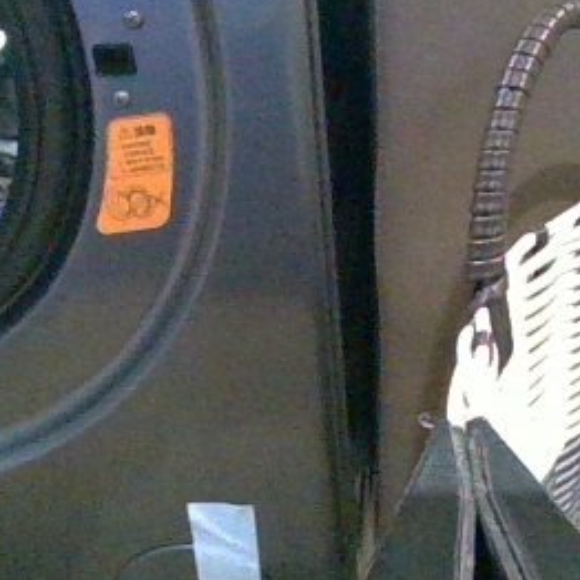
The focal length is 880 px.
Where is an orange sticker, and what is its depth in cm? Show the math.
Position in the image: (138, 140)
Opposite edges: (107, 172), (171, 175)
Apparent span = √((171 − 107)² + (175 − 172)²) = 64 px
Actual span ≈ 3.1 cm
Depth = focal length × actual span / apparent span = 880 × 3.1 / 64 = 42.6 cm
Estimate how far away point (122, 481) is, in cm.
51.8
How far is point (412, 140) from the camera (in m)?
0.432
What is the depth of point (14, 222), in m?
0.445
